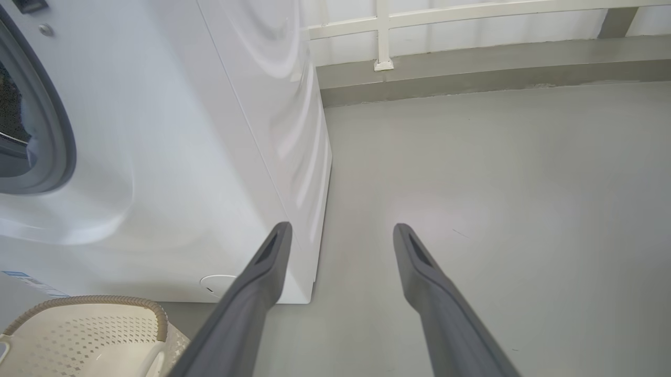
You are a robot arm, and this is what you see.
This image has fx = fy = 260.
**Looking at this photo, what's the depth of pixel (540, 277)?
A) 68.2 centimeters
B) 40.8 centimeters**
B

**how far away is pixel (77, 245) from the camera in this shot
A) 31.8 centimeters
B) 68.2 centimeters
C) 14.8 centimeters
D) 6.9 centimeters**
A

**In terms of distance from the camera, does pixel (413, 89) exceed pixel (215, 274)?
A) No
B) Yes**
B

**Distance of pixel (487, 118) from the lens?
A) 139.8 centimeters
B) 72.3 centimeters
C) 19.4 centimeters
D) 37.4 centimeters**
B

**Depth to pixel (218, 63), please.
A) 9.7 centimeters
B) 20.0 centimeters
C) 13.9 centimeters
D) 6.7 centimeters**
B

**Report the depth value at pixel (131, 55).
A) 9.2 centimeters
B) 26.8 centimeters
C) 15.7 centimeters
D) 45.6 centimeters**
C

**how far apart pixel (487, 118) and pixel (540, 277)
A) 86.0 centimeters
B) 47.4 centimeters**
B

